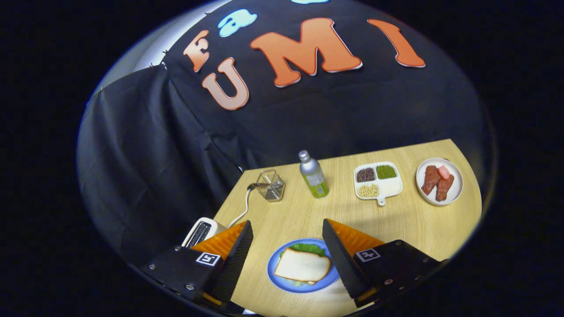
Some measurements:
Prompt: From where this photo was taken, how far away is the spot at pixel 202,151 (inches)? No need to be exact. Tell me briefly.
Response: The spot at pixel 202,151 sits about 36 inches away.

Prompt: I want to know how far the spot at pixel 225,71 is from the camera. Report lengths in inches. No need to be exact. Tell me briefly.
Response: I'd estimate 20 inches.

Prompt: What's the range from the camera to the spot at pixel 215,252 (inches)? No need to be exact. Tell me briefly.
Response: Around 3 inches.

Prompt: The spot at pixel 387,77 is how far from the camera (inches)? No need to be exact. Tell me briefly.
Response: That's 13 inches.

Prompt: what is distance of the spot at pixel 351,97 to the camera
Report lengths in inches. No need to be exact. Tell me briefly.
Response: About 18 inches.

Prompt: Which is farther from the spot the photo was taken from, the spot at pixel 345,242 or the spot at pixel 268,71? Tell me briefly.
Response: It would be the spot at pixel 268,71.

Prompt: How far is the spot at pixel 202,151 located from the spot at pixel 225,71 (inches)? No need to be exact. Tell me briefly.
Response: Estimated: 26 inches.

